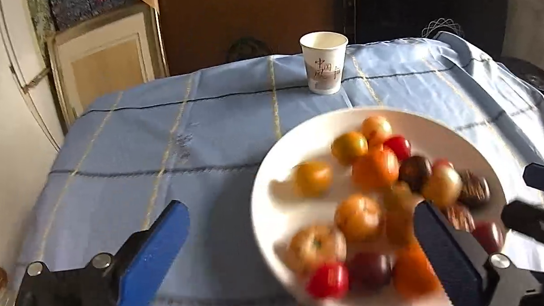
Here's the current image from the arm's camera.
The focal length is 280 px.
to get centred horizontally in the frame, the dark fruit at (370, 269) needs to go left.
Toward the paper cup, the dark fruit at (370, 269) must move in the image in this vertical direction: up.
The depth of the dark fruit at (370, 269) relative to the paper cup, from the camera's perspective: closer.
